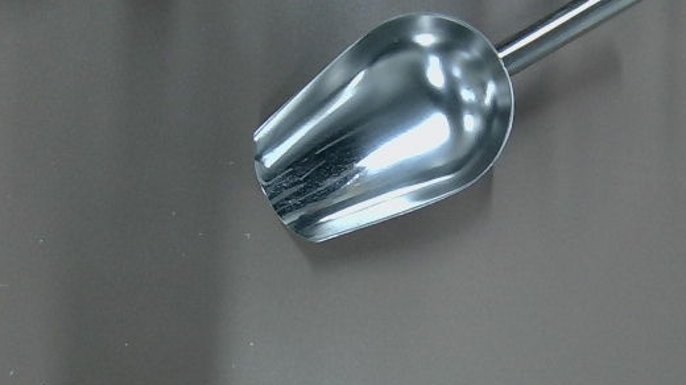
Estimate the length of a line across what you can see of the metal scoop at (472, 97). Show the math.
True size ≈ 8.4 cm
Edge pixels: (414, 15), (505, 144)
Size in pixels = sqrt((505 - 414)^2 + (144 - 15)^2) = 158 px
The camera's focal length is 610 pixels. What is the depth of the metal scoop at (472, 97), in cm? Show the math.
Depth = focal length * true size / size in pixels = 610 * 8.4 / 158 = 32.4 cm
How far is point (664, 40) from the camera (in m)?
0.374
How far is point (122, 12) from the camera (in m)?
0.346
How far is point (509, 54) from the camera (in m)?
0.328
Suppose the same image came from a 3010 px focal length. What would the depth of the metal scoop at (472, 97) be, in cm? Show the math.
Depth = focal length * true size / size in pixels = 3010 * 8.4 / 158 = 160.0 cm
